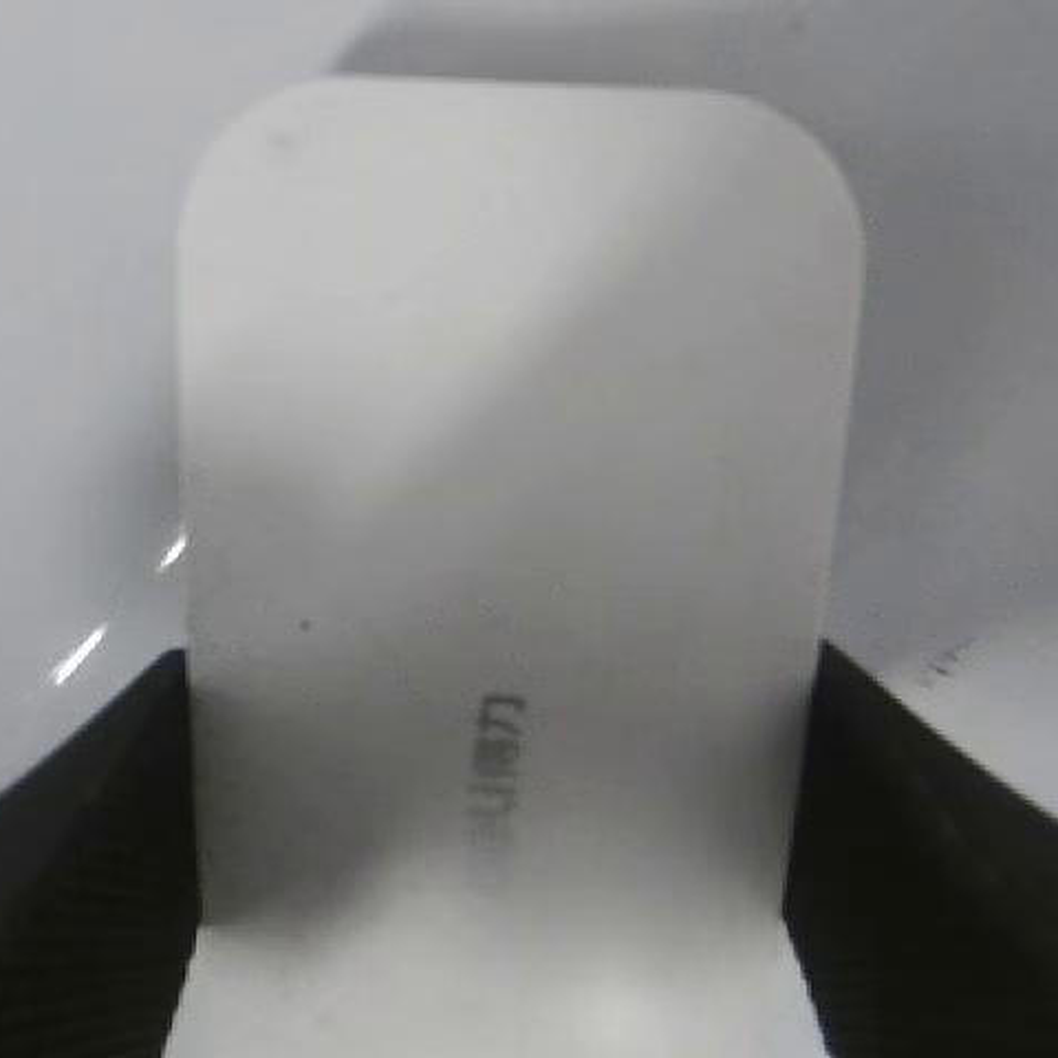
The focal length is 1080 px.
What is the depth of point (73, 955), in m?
0.078
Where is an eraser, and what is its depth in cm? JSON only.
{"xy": [510, 441], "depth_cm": 10.7}
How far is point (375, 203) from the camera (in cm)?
10.2
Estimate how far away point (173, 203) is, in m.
0.132
